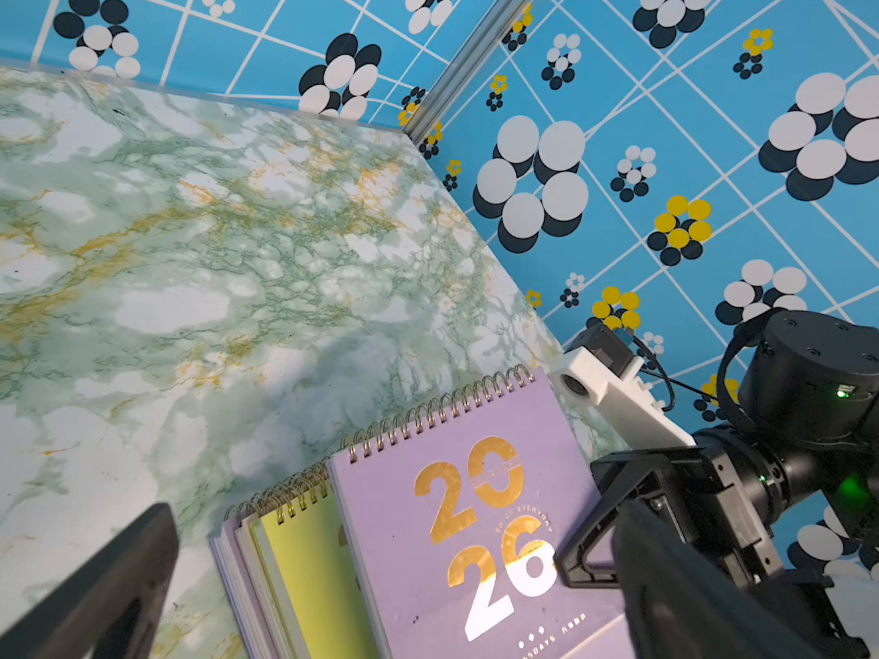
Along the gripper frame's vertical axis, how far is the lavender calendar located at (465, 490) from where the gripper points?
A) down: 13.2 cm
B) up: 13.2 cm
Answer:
A)
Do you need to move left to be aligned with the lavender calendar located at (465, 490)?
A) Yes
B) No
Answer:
B)
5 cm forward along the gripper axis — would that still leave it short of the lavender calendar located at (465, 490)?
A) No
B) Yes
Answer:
B)
